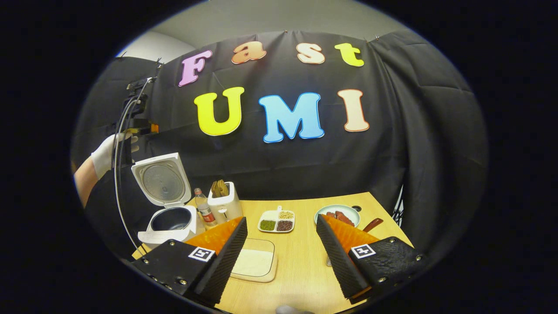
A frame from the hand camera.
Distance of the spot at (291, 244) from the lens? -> Approximately 42.1 centimetres
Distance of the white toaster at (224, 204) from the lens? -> Approximately 49.7 centimetres
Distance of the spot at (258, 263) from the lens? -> Approximately 32.2 centimetres
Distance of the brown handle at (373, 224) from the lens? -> Approximately 27.1 centimetres
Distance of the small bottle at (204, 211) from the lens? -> Approximately 50.3 centimetres
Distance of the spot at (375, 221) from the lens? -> Approximately 27.0 centimetres
